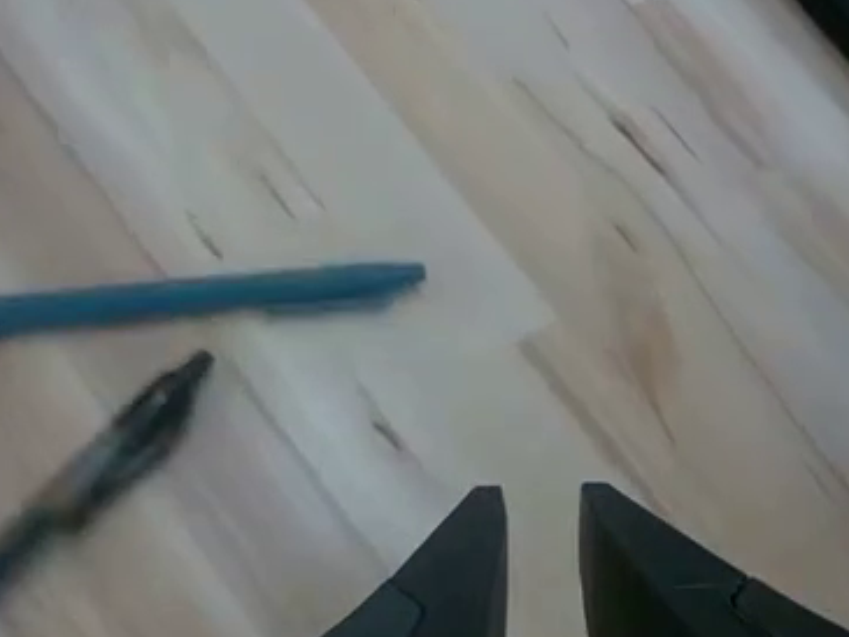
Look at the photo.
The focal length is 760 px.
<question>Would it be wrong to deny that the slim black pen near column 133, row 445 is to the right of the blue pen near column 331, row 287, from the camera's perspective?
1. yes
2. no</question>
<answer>2.</answer>
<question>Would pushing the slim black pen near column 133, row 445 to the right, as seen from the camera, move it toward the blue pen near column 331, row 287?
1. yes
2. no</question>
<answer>1.</answer>
